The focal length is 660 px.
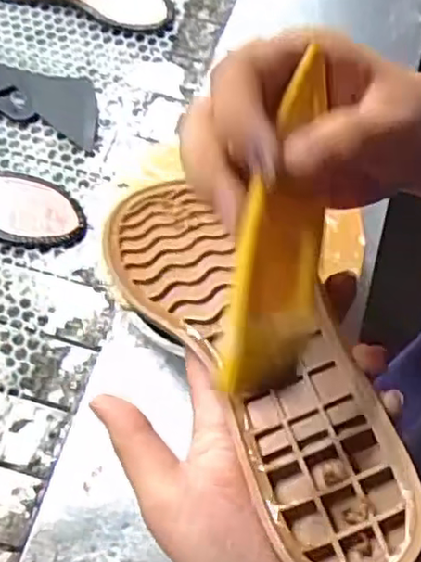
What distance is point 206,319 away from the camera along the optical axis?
292 mm

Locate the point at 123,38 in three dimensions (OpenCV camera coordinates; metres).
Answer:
(-0.103, -0.292, 0.833)

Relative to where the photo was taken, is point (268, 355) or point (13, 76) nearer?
point (268, 355)

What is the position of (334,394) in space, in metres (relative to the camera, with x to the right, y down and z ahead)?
(0.050, 0.046, 0.257)

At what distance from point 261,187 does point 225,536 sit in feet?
0.399

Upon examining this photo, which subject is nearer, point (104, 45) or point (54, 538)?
point (54, 538)

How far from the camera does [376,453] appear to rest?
0.238m

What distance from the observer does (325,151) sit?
0.739 ft

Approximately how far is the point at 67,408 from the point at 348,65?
0.479 m

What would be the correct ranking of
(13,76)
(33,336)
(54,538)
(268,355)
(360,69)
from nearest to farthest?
(268,355) → (360,69) → (54,538) → (33,336) → (13,76)

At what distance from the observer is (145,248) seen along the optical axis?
33.9 centimetres

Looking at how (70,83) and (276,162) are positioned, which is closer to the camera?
(276,162)

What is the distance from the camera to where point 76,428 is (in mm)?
616

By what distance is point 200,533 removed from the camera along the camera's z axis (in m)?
0.228

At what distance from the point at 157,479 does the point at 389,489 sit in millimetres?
85

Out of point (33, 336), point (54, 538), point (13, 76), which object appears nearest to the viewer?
point (54, 538)

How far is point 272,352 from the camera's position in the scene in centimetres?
21.6

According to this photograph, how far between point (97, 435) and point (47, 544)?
0.333 ft

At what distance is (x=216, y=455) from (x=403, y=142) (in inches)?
5.47

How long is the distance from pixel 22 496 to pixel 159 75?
19.84 inches

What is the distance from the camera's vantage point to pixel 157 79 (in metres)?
0.814

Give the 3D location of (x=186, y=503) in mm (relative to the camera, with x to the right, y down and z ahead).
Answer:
(-8, 80, 233)

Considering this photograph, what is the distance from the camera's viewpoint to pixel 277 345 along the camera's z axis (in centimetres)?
21.7
